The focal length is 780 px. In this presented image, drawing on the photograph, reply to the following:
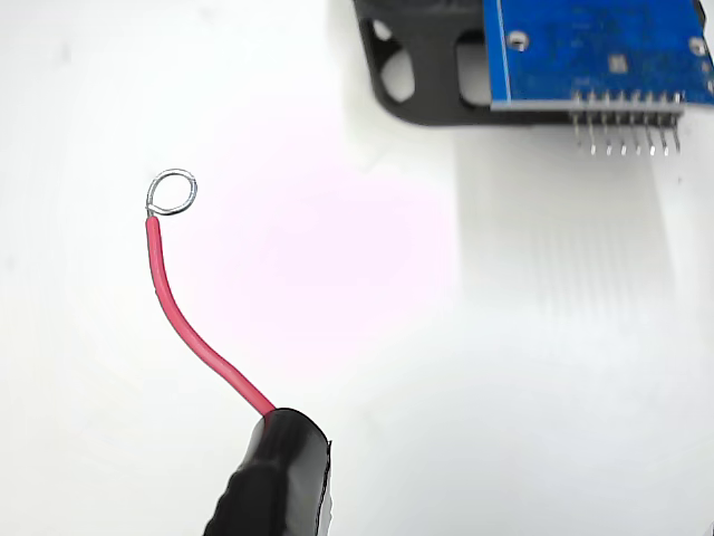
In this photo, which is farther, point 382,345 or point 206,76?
point 206,76

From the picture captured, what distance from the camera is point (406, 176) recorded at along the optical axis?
33.8 centimetres

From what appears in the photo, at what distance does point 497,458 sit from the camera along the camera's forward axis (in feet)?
0.902

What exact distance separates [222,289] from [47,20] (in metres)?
0.262

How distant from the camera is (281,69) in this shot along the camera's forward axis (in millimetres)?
381

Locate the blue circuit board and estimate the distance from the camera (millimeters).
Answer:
(604,49), 255 millimeters

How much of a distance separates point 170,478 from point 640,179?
23.8 centimetres

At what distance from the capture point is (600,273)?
30.4cm

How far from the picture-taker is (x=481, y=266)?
0.313m

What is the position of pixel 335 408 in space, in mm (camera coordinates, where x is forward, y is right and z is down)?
(293, -16, 53)

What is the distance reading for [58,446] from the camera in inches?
11.83

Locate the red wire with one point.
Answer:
(184, 323)

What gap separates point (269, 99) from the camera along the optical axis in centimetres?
37.2

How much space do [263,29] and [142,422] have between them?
22.1 cm

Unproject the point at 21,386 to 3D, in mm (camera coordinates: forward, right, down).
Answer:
(316, -165, 54)

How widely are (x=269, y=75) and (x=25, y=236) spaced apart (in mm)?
153

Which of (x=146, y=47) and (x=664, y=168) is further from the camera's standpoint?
(x=146, y=47)

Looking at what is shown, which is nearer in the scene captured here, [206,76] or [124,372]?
[124,372]

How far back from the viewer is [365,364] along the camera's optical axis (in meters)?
0.300
